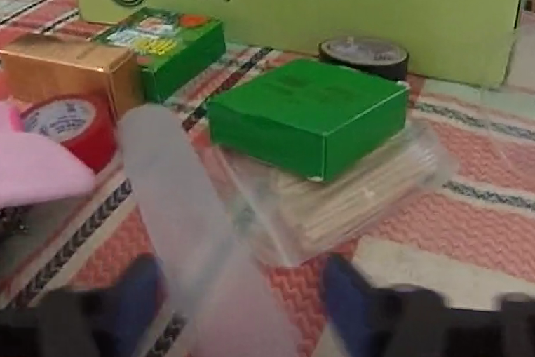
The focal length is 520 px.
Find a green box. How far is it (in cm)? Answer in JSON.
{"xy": [309, 119], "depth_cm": 19.0}
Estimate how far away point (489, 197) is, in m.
0.195
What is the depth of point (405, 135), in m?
0.211
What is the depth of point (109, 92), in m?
0.232
